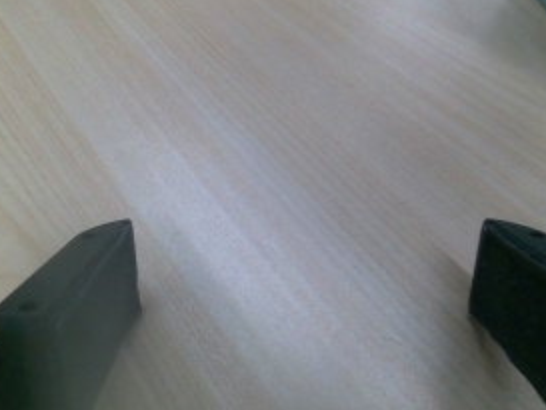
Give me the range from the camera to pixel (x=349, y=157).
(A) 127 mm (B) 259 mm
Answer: A
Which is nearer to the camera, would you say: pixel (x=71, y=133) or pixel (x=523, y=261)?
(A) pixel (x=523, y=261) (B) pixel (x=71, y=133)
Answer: A
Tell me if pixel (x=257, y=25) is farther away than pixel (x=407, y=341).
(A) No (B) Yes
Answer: B
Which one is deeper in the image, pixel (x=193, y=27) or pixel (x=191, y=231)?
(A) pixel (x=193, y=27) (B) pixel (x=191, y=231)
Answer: A
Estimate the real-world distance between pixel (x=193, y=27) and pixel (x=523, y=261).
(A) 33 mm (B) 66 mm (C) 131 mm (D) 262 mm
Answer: C
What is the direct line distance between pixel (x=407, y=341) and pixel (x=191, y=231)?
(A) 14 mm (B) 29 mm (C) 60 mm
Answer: C
